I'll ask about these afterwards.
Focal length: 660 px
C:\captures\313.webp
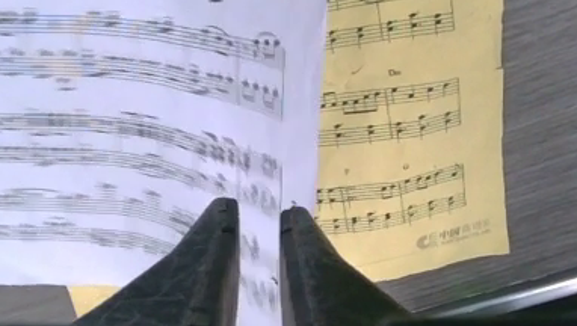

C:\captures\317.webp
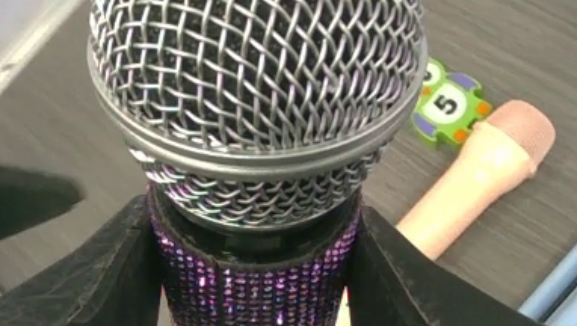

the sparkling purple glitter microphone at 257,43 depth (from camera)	3.2 inches
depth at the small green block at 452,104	18.2 inches
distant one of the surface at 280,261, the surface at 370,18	the surface at 280,261
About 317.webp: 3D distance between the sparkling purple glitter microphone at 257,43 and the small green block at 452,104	15.7 inches
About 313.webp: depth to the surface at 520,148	11.1 inches
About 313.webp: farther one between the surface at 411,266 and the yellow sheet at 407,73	the surface at 411,266
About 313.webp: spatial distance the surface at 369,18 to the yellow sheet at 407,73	1.1 inches
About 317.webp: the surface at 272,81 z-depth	3.3 inches
